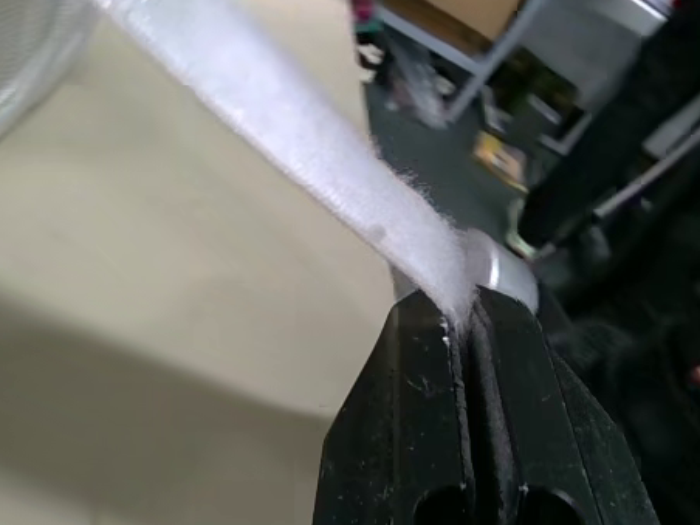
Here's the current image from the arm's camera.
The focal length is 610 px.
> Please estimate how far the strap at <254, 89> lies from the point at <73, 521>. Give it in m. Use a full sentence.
A string stretched from the strap at <254, 89> to the point at <73, 521> would measure 0.079 m.
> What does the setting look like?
A cluttered indoor workspace
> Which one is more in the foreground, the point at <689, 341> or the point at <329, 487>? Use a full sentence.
In the depth comparison of the point at <689, 341> and the point at <329, 487>, the closer one is the point at <329, 487>.
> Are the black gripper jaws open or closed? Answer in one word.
Closed
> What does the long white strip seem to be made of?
Soft, fuzzy fabric
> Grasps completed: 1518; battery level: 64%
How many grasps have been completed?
1518 grasps have been completed.
